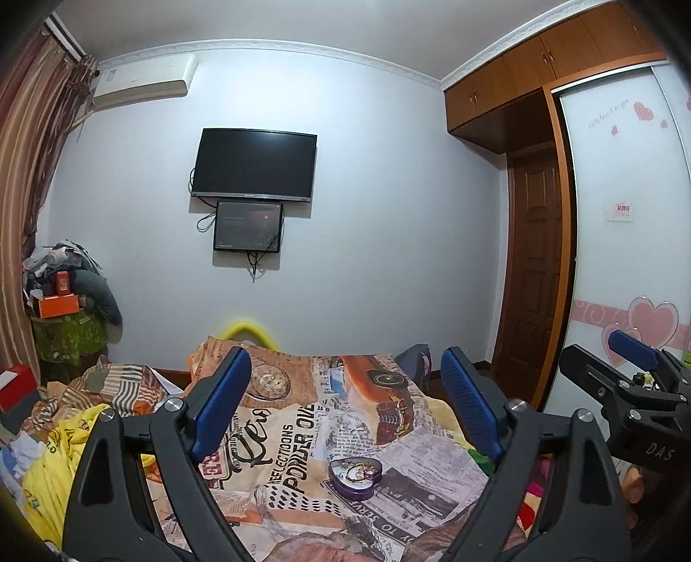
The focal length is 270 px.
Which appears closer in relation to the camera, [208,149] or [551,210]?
[208,149]

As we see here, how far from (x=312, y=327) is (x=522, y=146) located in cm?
224.8

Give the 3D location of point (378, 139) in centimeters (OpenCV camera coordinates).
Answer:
(22.9, -97.6, 167.5)

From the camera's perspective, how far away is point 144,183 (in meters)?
1.24

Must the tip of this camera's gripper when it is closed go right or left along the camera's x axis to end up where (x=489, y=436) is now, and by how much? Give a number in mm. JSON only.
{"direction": "right", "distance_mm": 53}

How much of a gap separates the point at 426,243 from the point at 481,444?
1889 mm

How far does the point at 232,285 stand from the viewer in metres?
1.50

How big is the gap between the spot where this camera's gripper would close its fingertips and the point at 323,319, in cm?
158.4

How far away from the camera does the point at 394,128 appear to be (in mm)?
1701

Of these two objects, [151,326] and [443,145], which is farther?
[443,145]

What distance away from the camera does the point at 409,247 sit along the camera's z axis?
1822mm

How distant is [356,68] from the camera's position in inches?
61.32

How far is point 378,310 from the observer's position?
180.0 centimetres

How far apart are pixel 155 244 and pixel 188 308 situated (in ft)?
1.49

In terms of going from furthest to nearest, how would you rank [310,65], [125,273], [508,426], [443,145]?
[443,145] → [310,65] → [125,273] → [508,426]

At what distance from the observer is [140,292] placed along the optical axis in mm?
1305

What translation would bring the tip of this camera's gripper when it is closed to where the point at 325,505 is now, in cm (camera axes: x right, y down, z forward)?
(-3.3, 33.2, 18.2)

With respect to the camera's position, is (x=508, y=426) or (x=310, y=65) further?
(x=310, y=65)

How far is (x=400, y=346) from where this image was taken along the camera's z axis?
1896 millimetres

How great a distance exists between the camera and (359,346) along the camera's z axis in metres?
1.79

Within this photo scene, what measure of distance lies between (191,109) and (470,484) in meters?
2.16

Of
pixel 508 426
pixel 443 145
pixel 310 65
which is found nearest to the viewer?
pixel 508 426

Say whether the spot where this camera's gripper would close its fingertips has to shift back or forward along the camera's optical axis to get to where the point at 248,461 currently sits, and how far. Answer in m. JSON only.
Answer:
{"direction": "forward", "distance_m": 0.273}

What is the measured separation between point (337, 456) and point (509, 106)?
1.96 metres

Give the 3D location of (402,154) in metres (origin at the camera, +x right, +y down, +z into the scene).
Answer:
(0.403, -0.896, 1.736)

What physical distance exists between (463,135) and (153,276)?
2.50m

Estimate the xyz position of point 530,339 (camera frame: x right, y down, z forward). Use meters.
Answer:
(1.470, 0.481, 1.710)
